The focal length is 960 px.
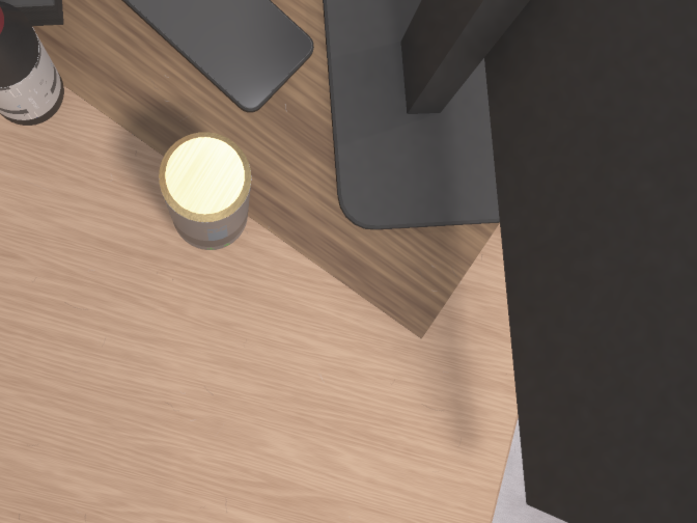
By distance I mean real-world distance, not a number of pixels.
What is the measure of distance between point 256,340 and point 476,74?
25.4 cm

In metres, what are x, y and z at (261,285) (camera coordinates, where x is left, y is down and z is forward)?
(0.062, 0.017, 0.681)

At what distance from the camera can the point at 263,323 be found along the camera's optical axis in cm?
67.8

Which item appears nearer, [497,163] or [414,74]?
[497,163]

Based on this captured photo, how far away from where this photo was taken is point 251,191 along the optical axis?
2.255ft

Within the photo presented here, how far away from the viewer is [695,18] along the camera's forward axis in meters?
0.327

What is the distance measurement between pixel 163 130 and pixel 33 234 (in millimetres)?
116

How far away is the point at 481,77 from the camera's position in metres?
0.708

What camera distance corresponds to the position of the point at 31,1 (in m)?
0.646

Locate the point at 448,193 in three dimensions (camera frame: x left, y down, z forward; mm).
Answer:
(-73, -49, 694)

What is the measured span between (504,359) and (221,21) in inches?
12.58

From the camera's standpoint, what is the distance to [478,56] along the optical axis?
576 mm

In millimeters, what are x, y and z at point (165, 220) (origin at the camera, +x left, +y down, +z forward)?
(130, -29, 678)

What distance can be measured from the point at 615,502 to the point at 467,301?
28.7 centimetres

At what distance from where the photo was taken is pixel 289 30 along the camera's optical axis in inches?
27.41

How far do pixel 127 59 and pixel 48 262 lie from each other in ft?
0.509

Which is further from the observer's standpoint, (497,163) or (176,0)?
(176,0)

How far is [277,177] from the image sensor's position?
0.691 metres

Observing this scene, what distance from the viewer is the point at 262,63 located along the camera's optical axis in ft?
2.267

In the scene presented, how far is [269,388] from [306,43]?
25.1cm
